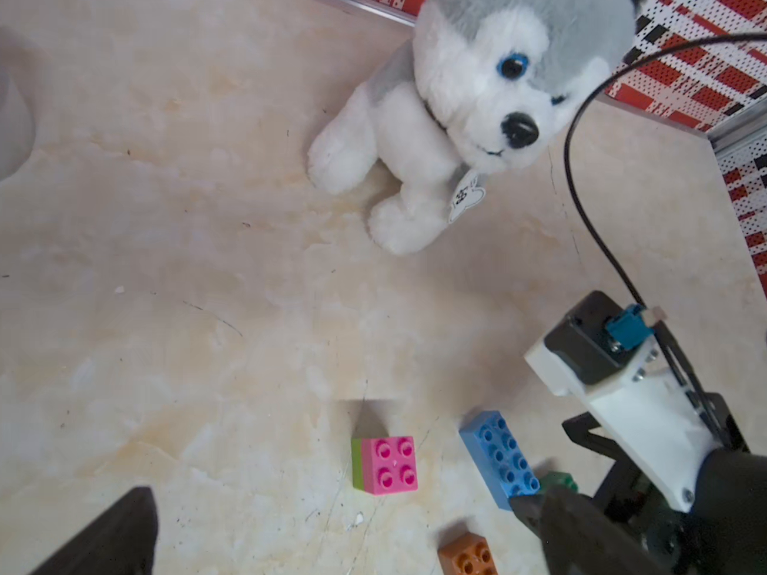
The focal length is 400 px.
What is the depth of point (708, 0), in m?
0.484
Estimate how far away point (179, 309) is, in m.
0.279
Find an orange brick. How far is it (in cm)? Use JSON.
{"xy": [464, 557], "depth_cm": 27.6}
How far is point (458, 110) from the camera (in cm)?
22.9
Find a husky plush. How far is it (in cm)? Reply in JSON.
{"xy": [459, 111], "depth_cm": 22.8}
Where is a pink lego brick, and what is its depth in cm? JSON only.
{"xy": [385, 473], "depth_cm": 25.2}
